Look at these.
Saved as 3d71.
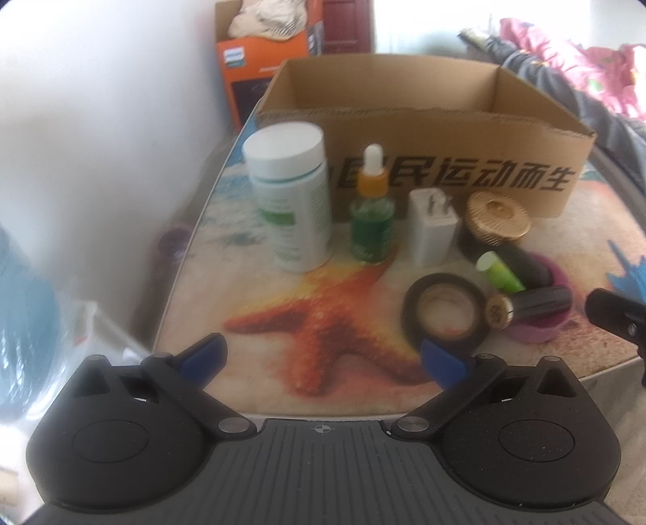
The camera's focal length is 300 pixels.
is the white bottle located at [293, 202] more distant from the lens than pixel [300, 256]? No.
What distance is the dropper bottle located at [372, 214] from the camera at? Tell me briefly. Approximately 19.9 centimetres.
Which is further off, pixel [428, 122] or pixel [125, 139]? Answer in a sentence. Pixel [125, 139] is the more distant one.
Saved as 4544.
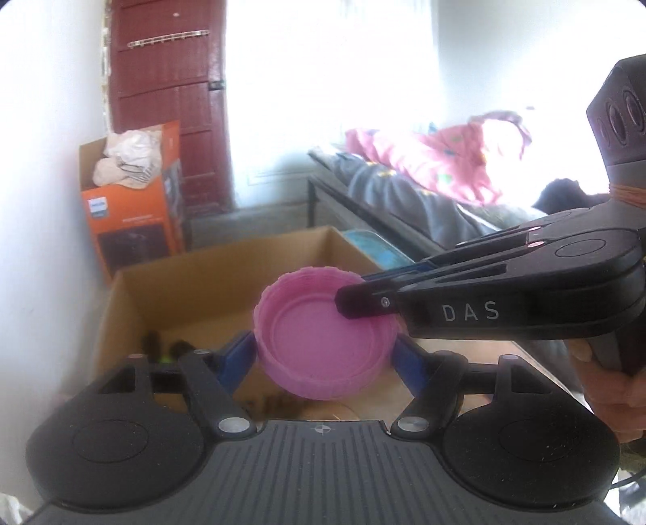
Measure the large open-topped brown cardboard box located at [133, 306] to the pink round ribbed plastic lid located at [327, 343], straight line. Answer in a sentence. That's roughly 32.1 centimetres.
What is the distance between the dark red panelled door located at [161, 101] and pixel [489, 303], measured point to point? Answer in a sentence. It comes to 206.3 centimetres.
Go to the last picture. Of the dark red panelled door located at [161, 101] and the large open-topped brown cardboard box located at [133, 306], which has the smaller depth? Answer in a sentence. The nearer one is the large open-topped brown cardboard box.
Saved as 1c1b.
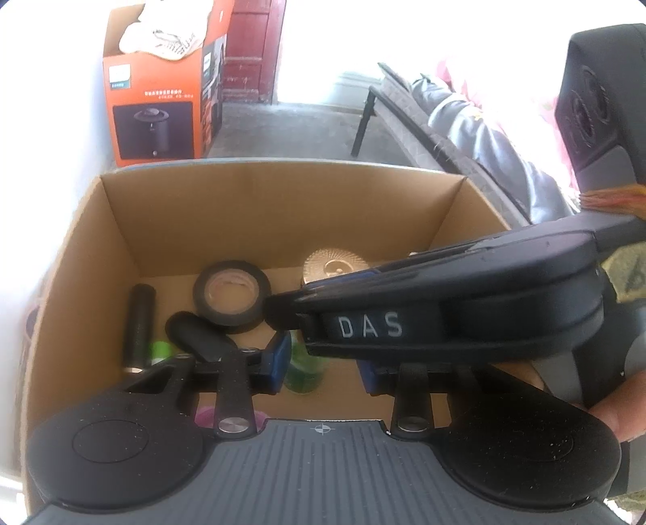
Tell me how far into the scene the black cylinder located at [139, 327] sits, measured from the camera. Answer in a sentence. The depth is 19.0 centimetres.
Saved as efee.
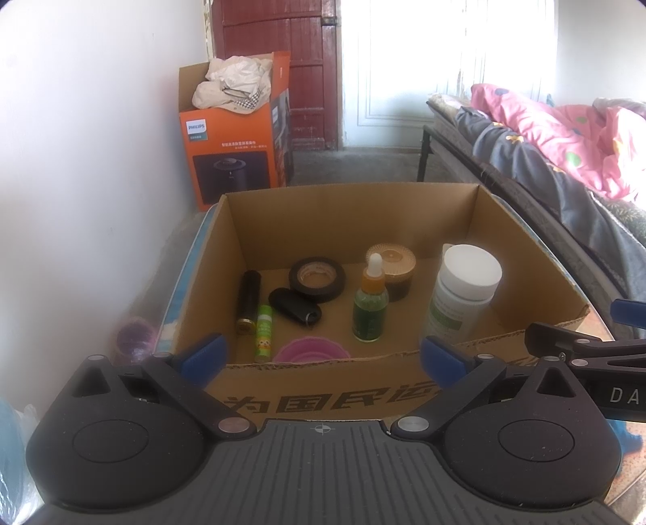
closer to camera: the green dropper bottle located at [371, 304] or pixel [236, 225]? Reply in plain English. The green dropper bottle located at [371, 304], by the look of it.
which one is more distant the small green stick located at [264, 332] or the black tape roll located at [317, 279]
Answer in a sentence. The black tape roll, it's more distant.
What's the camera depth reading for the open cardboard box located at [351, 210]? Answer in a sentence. The depth is 33.2 centimetres.
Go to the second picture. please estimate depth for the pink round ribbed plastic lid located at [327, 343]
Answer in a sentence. That's 14.3 centimetres.
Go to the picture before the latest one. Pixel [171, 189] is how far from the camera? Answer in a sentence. I'd estimate 18.8 centimetres.
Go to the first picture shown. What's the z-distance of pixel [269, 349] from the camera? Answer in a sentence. The camera is 19.9 centimetres from pixel [269, 349].
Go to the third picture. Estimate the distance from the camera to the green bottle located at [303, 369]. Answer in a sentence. It's 17.8 centimetres away.
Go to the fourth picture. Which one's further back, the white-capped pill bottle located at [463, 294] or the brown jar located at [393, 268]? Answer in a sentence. The brown jar is deeper.
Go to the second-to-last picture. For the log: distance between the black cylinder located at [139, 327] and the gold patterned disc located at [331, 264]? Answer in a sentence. It's about 15.5 centimetres.
